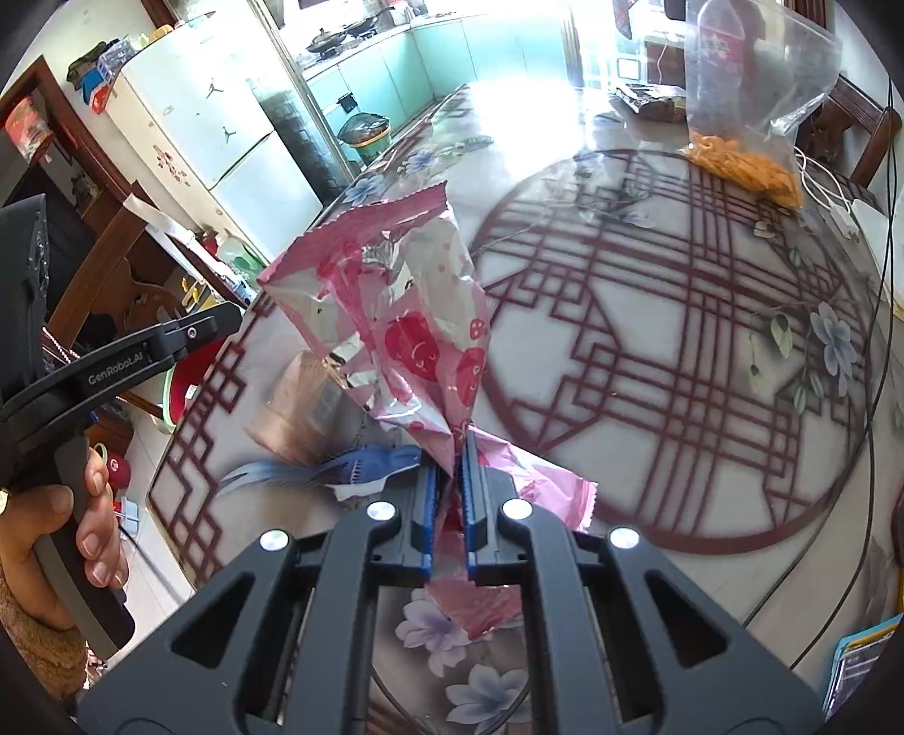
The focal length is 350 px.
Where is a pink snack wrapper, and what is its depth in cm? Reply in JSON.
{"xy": [381, 292], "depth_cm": 10.0}
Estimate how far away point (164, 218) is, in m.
0.512
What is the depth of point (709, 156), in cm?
27.2
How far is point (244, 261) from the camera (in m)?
1.611
